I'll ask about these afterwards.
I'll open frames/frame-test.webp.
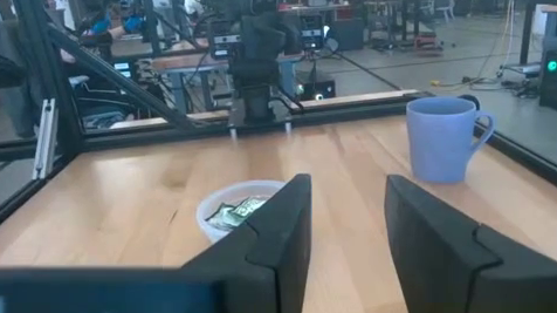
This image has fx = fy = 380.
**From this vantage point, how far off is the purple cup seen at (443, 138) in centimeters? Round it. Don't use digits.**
forty-six centimetres

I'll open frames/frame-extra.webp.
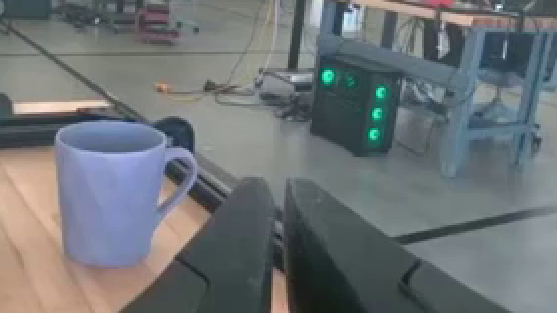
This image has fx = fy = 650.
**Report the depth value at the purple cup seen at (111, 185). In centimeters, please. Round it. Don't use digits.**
forty-nine centimetres

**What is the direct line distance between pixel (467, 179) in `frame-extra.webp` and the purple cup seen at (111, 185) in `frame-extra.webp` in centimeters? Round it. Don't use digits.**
three hundred twenty-nine centimetres

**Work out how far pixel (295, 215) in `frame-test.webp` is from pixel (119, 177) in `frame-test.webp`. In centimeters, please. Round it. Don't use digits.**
sixty centimetres

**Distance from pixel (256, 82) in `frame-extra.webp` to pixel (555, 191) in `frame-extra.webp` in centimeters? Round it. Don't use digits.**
one hundred ninety-nine centimetres

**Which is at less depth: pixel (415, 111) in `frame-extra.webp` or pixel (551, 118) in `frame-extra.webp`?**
pixel (415, 111) in `frame-extra.webp`

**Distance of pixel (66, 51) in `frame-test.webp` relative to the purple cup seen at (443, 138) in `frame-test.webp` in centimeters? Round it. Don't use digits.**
sixty-five centimetres

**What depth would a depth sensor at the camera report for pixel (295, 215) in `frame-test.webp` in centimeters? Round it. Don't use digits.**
eight centimetres

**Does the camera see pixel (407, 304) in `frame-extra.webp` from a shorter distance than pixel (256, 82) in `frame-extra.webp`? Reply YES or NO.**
YES

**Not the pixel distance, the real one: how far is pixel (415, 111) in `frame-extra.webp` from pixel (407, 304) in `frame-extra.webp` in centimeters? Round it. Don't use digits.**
four hundred six centimetres

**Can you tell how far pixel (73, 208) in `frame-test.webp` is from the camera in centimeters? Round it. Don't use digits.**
fifty-five centimetres

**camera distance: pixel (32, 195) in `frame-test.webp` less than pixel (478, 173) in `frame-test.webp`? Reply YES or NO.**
NO

